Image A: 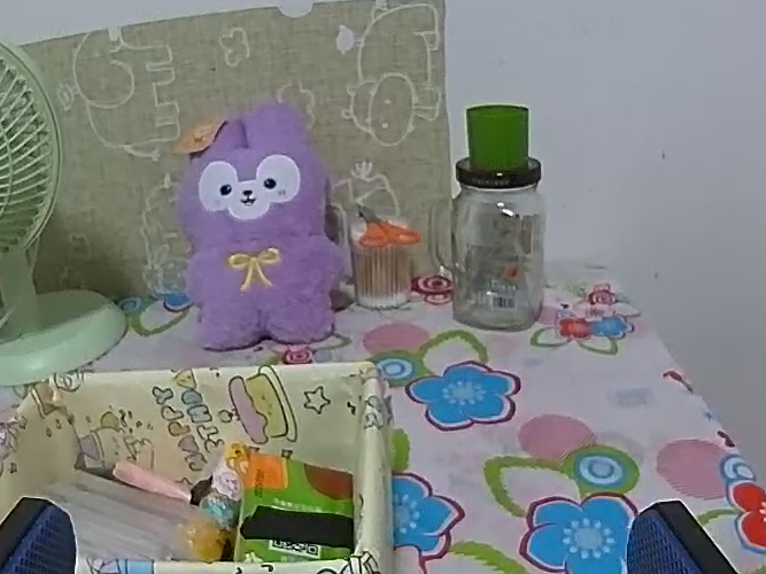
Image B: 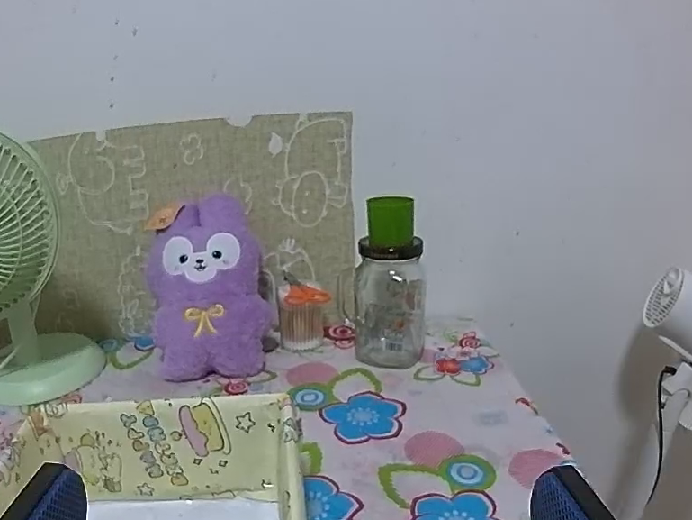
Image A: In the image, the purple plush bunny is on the left.
